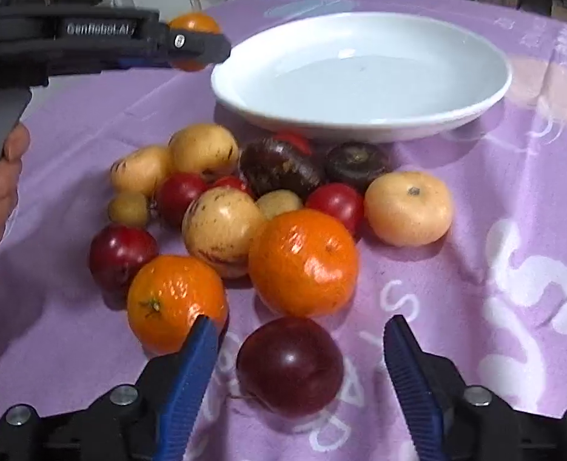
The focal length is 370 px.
Depth-wise, of pixel (432, 271) and pixel (228, 455), the nearer is pixel (228, 455).
The camera depth at pixel (566, 68) is 12.7 in.
In camera coordinates, pixel (296, 390) has a depth of 4.8 in.
Between pixel (250, 48) and pixel (116, 18), the distance is 9.6 in.
A string stretched from pixel (432, 271) to pixel (296, 390) would measure 4.0 in.
The actual distance between pixel (548, 51) and pixel (566, 68) is close to 2.1 in.
The z-distance from the camera to pixel (116, 18) is 4.5 in.
From the look of it, pixel (250, 48) is 13.2 in from the camera.
